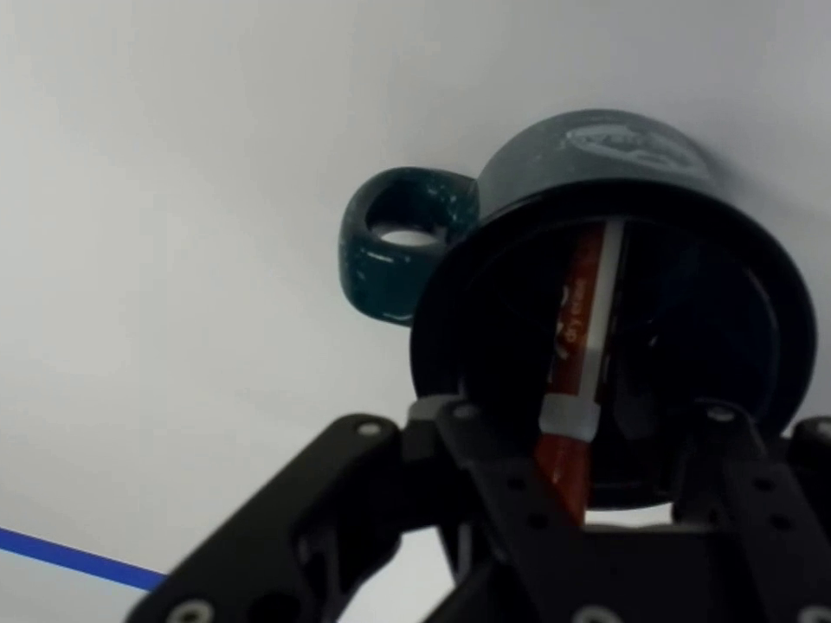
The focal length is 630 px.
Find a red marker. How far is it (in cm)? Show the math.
Location: (582, 319)
Edges: (551, 367), (599, 374)
Size in the image = √((599 - 551)² + (374 - 367)²) = 49 px
Physical size ≈ 1.5 cm
Distance from the camera = focal length · physical size / size in the image = 630 · 1.5 / 49 = 19.3 cm
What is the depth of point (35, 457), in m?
0.372
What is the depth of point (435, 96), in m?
0.224
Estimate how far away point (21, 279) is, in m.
0.300
